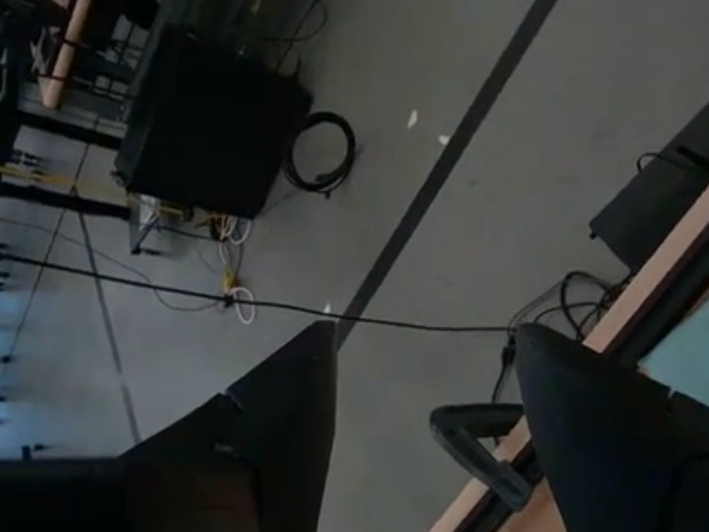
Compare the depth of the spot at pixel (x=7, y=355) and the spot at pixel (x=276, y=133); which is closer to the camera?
the spot at pixel (x=276, y=133)

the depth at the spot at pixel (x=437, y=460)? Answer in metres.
1.57 m

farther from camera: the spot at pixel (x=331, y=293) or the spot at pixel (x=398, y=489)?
the spot at pixel (x=331, y=293)

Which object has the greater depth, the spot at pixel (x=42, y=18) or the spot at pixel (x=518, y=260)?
the spot at pixel (x=42, y=18)

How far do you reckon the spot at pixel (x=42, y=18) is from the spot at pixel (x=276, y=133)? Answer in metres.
0.97 m

